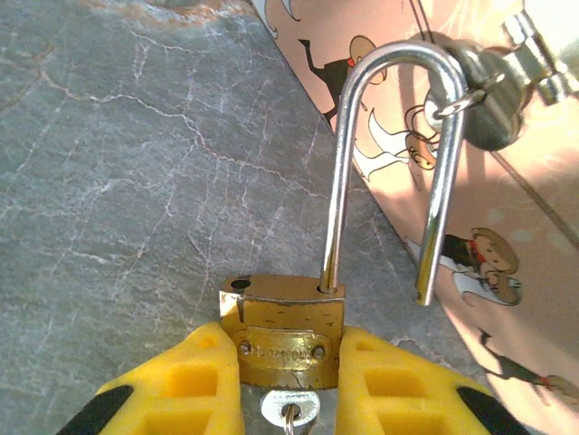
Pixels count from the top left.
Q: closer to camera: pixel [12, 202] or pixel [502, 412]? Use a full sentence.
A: Comparing pixel [12, 202] and pixel [502, 412], the smaller distance from the camera belongs to pixel [502, 412].
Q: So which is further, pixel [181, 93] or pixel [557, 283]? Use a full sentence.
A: Between pixel [181, 93] and pixel [557, 283], the greater distance from the camera belongs to pixel [181, 93].
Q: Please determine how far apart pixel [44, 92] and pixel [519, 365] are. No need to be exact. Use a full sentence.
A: The actual distance between pixel [44, 92] and pixel [519, 365] is close to 6 inches.
